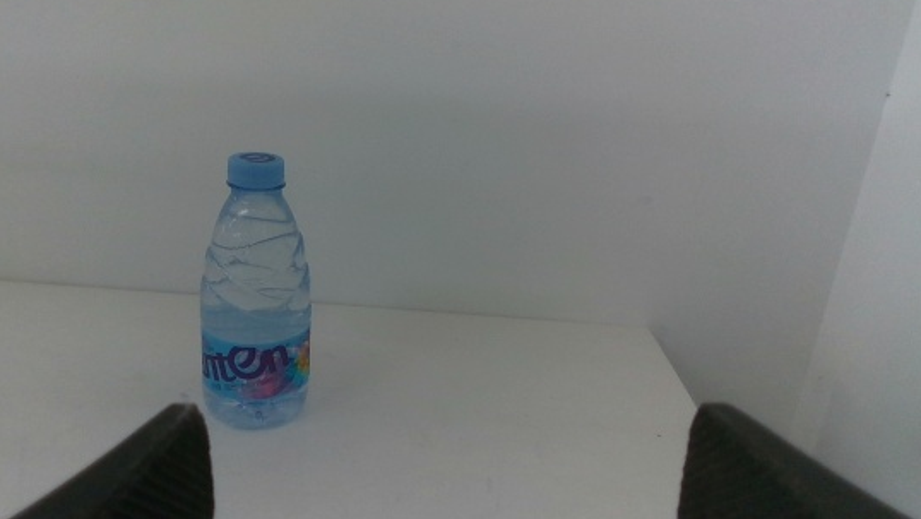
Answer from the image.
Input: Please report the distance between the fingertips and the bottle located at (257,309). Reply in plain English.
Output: Straight-line range from the fingertips to the bottle located at (257,309): 13.4 in.
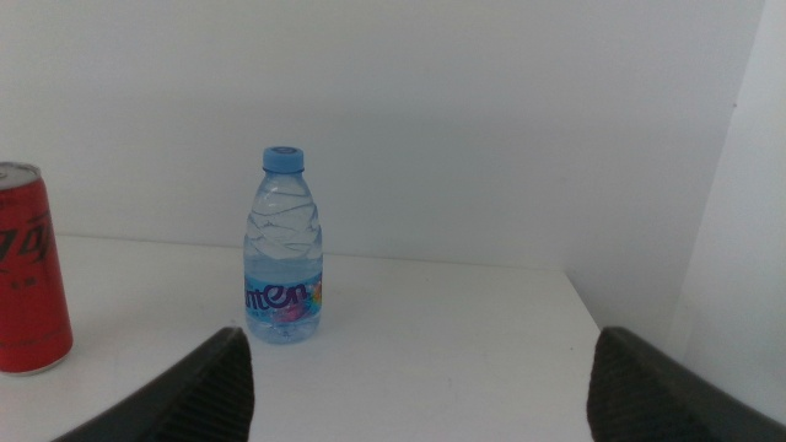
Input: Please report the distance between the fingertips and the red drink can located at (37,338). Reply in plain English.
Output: Straight-line range from the fingertips to the red drink can located at (37,338): 15.6 in.
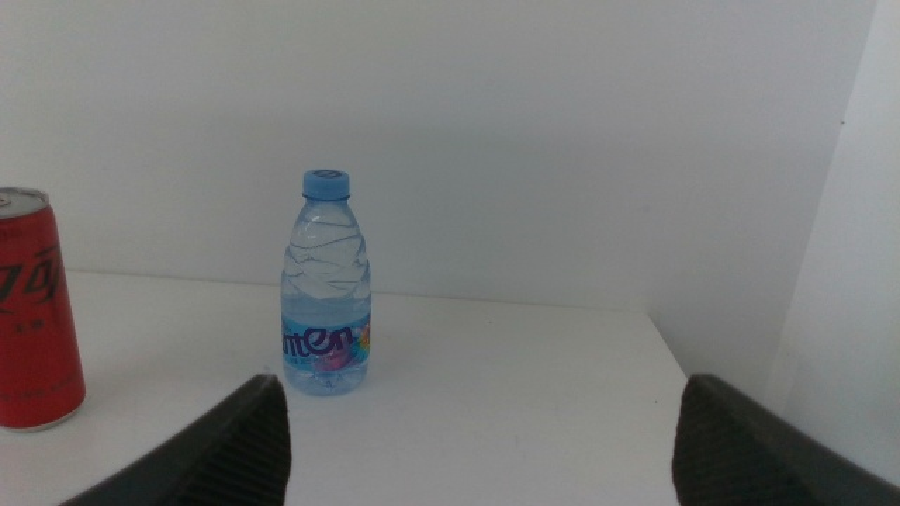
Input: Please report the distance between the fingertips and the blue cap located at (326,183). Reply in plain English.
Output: Straight-line range from the fingertips to the blue cap located at (326,183): 13.2 in.
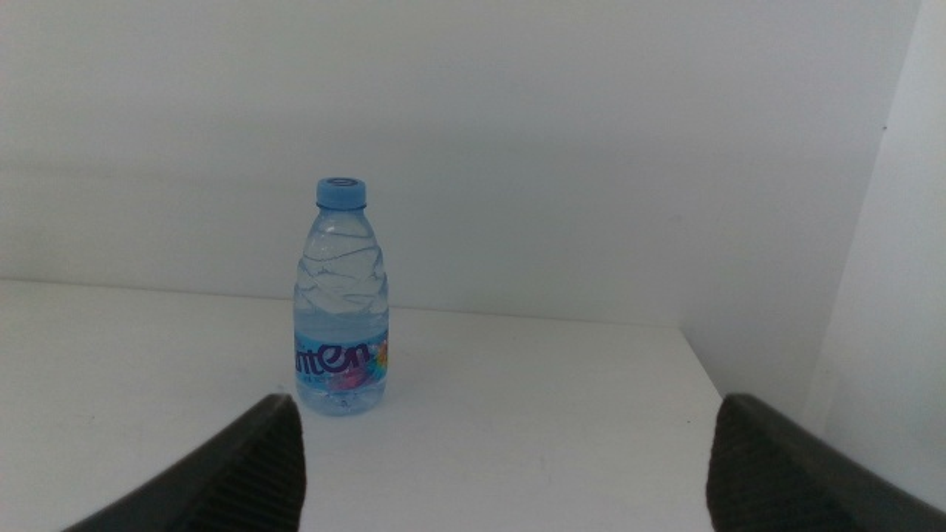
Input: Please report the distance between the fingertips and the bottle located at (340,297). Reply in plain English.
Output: Straight-line range from the fingertips to the bottle located at (340,297): 13.3 in.
